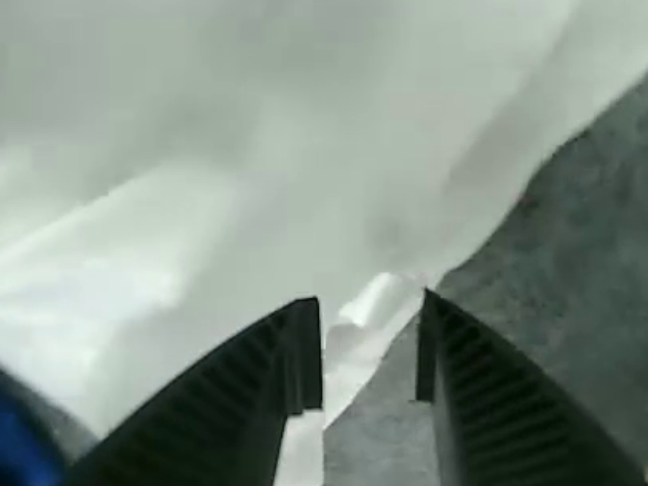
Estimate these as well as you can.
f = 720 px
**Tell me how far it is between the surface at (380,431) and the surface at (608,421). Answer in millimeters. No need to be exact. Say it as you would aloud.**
Sixty-eight millimetres.

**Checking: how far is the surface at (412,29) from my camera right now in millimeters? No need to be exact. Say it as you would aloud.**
One hundred thirty-nine millimetres.

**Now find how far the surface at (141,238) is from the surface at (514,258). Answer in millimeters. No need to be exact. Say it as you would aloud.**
Eighty-eight millimetres.

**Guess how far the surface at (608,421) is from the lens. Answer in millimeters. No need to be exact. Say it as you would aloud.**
Two hundred ten millimetres.

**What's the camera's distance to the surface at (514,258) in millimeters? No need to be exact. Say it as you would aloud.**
One hundred seventy-four millimetres.

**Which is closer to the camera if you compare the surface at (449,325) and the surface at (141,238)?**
The surface at (449,325).

